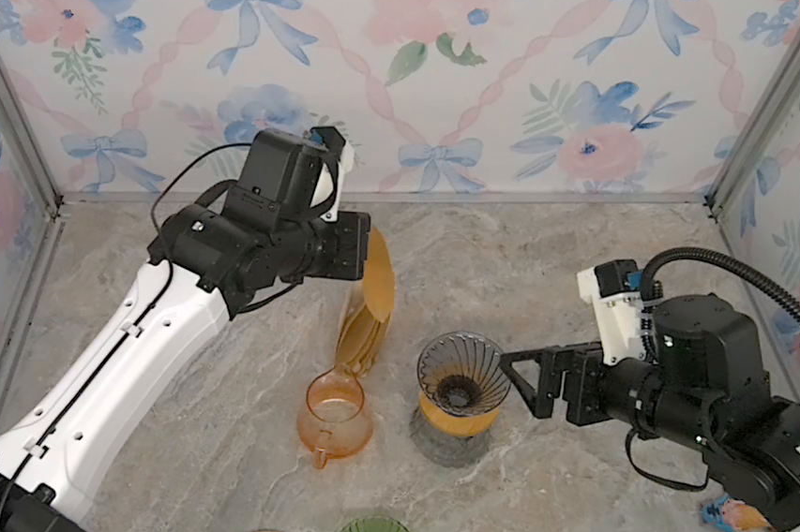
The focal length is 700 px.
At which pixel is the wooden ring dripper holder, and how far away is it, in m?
(478, 422), 0.857 m
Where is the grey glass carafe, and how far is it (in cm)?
(446, 450), 89.9 cm
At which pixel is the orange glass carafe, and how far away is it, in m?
(336, 417), 0.978 m
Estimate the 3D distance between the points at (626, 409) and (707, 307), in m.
0.12
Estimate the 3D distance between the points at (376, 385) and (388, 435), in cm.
8.1
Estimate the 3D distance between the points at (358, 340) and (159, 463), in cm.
31.6
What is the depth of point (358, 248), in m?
0.67
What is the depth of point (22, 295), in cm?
116.8
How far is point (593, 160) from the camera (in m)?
1.23
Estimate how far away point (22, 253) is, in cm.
120.5
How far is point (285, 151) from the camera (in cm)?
56.0
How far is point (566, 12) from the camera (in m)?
1.02
